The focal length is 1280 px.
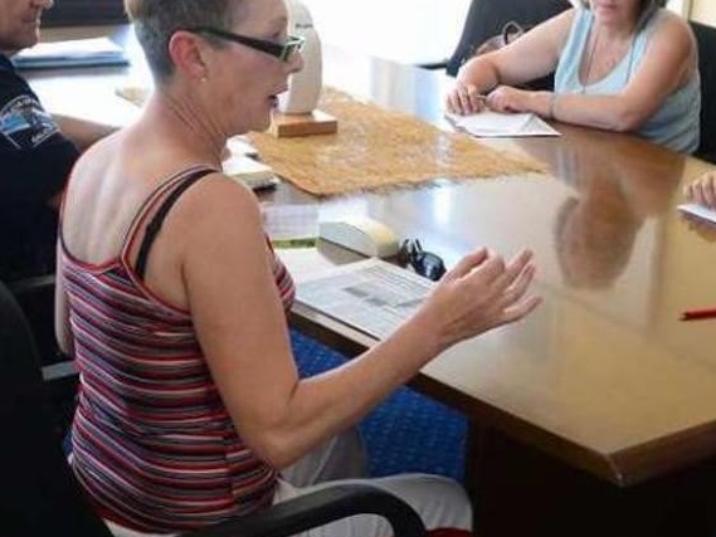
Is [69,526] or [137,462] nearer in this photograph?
[69,526]

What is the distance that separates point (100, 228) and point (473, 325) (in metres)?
0.42

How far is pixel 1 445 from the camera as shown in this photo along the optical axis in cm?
115

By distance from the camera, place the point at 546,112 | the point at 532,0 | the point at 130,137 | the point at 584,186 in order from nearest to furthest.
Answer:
the point at 130,137 → the point at 584,186 → the point at 546,112 → the point at 532,0

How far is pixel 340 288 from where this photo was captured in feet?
5.68

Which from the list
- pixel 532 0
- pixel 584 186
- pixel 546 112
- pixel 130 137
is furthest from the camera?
pixel 532 0

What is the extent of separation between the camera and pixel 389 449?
2.85 metres

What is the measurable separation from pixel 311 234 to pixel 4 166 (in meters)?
0.50

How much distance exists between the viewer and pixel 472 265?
4.87ft

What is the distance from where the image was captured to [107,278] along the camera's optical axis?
1.37 m

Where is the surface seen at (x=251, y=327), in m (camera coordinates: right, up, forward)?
(-0.11, -0.06, 1.31)

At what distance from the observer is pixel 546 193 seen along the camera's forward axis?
2243 mm

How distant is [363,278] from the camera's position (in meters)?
1.77

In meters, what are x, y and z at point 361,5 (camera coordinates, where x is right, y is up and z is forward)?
(0.02, 1.10, 5.38)

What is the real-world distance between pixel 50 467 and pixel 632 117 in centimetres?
192

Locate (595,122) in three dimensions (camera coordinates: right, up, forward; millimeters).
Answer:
(528, 325, 2812)

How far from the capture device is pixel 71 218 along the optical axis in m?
1.47

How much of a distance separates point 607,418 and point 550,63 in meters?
2.02

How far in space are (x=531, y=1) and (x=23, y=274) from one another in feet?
6.69

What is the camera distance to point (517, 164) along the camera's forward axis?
2417mm

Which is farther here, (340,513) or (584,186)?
(584,186)

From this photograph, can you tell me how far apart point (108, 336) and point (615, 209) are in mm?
1059

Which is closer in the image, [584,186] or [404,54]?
[584,186]
